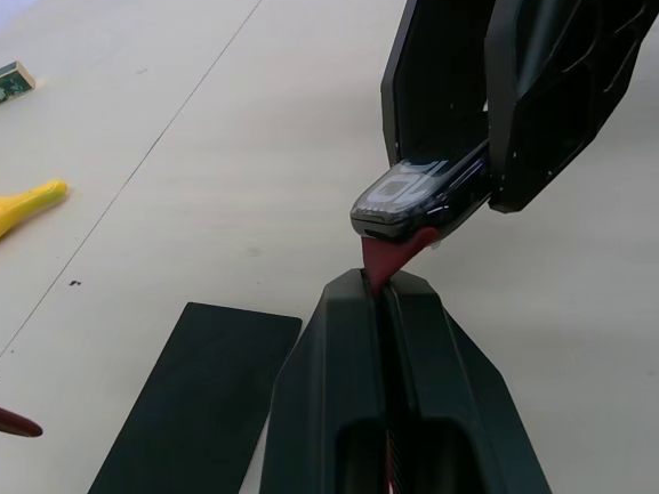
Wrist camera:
Q: From where this photo was taken, how far away is the surface at (535,163)?
(A) 0.04 meters
(B) 0.08 meters
A: B
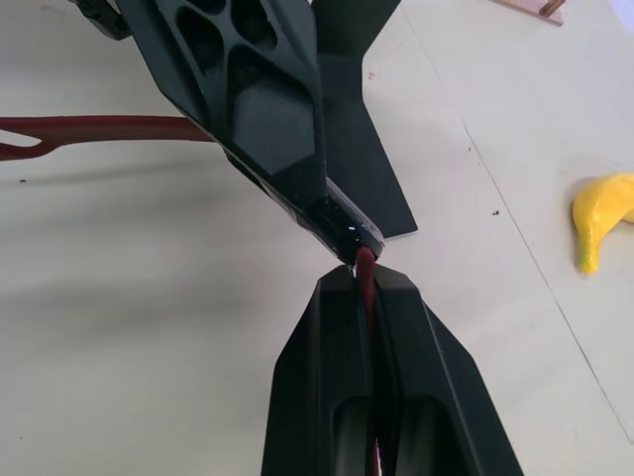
Q: From where this photo was taken, how far away is the surface at (303,78)?
(A) 0.06 meters
(B) 0.09 meters
A: A
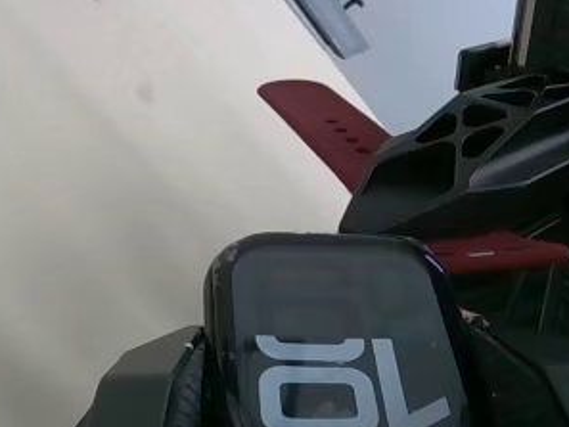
Q: From where this photo was taken, how far away is the surface at (523,416)?
(A) 0.15 meters
(B) 0.04 meters
(C) 0.08 meters
(D) 0.02 meters
A: C
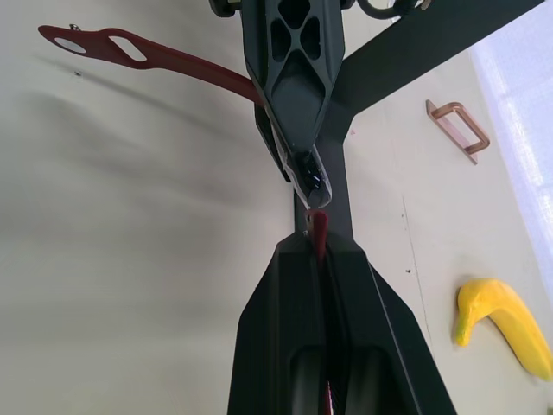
Q: From where this photo was taken, how far away is the surface at (258,46)?
(A) 0.09 meters
(B) 0.03 meters
(C) 0.05 meters
A: A
